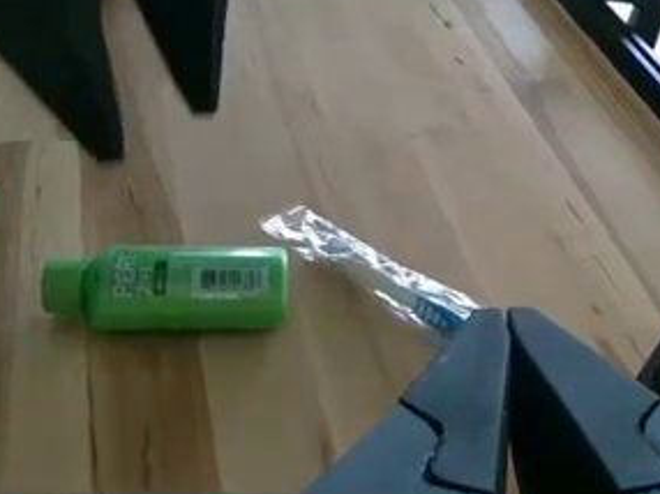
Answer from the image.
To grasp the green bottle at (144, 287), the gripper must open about 0.033 meters.
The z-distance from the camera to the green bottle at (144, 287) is 0.302 meters.
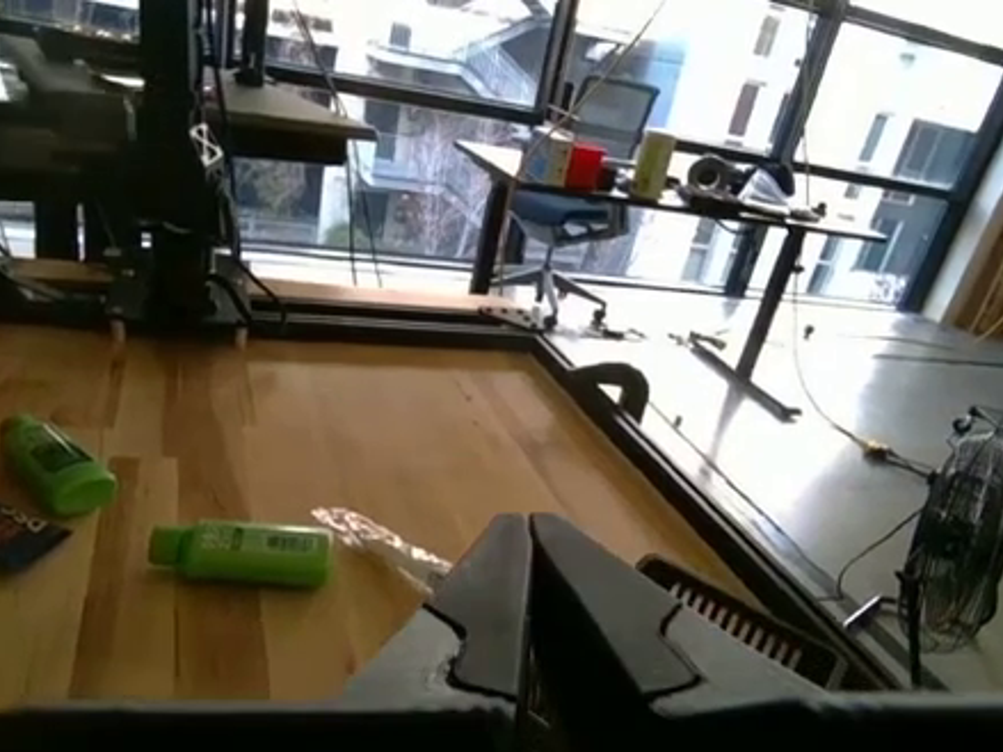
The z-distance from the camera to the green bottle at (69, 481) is 0.424 meters.
